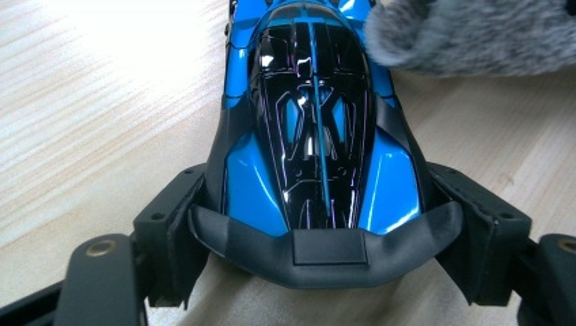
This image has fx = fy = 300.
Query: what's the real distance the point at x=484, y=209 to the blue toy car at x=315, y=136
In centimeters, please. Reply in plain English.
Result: The straight-line distance between the point at x=484, y=209 and the blue toy car at x=315, y=136 is 4.2 centimetres.
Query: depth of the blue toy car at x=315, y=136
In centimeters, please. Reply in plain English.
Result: From where the picture was taken, the blue toy car at x=315, y=136 is about 7.9 centimetres away.
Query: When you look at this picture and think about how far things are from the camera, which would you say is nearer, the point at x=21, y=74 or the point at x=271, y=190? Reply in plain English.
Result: Between the point at x=271, y=190 and the point at x=21, y=74, the nearer to the camera turns out to be the point at x=271, y=190.
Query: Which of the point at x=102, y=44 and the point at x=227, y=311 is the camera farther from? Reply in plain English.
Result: Out of the point at x=102, y=44 and the point at x=227, y=311, the one further from the camera is the point at x=102, y=44.
